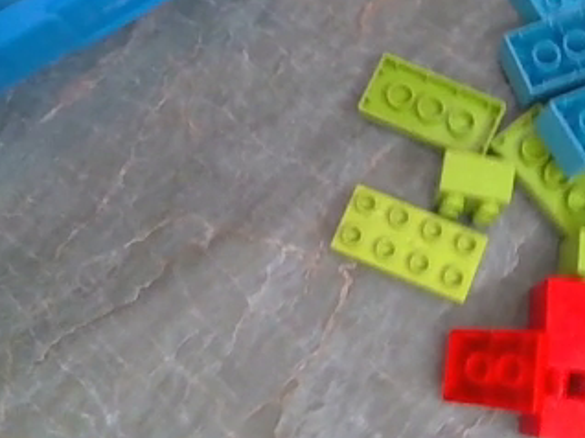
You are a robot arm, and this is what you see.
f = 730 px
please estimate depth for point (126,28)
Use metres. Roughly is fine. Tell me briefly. Point (126,28) sits 0.38 m from the camera.
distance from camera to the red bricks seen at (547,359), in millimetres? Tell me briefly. The depth of the red bricks seen at (547,359) is 289 mm.
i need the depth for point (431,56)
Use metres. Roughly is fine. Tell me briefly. The z-distance from the camera to point (431,56) is 0.36 m.
